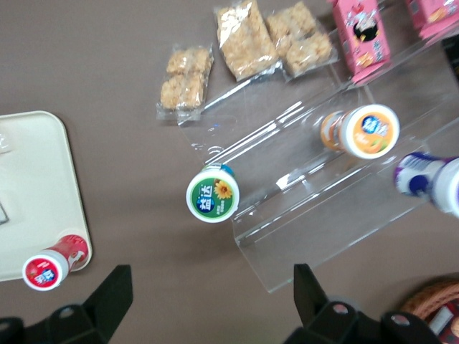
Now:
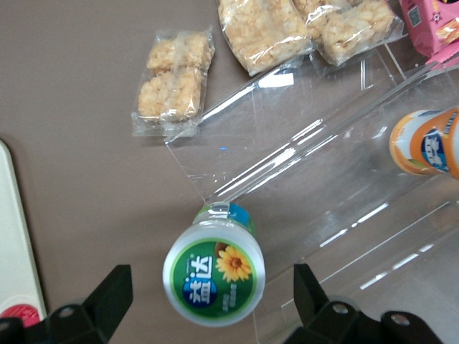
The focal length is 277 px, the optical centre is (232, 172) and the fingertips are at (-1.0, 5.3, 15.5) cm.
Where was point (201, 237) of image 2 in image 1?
[207, 176]
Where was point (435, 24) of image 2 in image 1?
[356, 54]
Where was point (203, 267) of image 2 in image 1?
[207, 191]
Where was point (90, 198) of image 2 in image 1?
[122, 162]
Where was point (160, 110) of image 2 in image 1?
[176, 102]
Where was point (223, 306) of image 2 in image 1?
[217, 211]
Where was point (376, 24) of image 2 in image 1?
[320, 52]
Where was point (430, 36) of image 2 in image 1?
[353, 61]
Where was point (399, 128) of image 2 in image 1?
[325, 121]
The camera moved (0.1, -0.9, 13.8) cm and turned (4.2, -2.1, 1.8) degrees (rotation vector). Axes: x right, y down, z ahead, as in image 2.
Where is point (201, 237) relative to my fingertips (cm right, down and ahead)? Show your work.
Same point in image 1: (207, 176)
Lens distortion: small
Without the rotation = (207, 176) rotated by (-4.2, 2.1, -1.8) degrees = (218, 197)
Shift in y = 197 − 237 = -40 px
Pixels from centre = 197 − 172 = 25 px
Depth = (focal length × move down − pixels from centre × move ahead) / shift = (277 × (-0.9) − 25 × 13.8) / (-40) = (-249.3 − 345) / (-40) = -594.3 / (-40) = 14.9 cm
Right of the camera = (x − centre x) × depth / focal length = (201 − 232) × 14.9 / 277 = -1.7 cm
Down from the camera = (y − centre y) × depth / focal length = (237 − 172) × 14.9 / 277 = 3.5 cm
From the fingertips = (right, down, depth) − fingertips = (-1.7, 3.5, 14.9) − (-1.0, 5.3, 15.5) = (-0.7, -1.8, -0.6) cm
Is that point where the fingertips would close? no
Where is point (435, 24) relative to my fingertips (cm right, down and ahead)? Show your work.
Same point in image 1: (356, 54)
Lens distortion: small
Without the rotation = (356, 54) rotated by (-4.2, 2.1, -1.8) degrees = (361, 72)
Shift in x = 361 − 435 = -74 px
Pixels from centre = 361 − 232 = 129 px
Depth = (focal length × move right − pixels from centre × move ahead) / shift = (277 × 0.1 − 129 × 13.8) / (-74) = (27.7 − 1780.2) / (-74) = -1752.5 / (-74) = 23.7 cm
Right of the camera ≈ 17.6 cm
Down from the camera ≈ -12.9 cm
From the fingertips = (right, down, depth) − fingertips = (17.6, -12.9, 23.7) − (-1.0, 5.3, 15.5) = (18.6, -18.2, 8.2) cm
Is that point where the fingertips would close? no
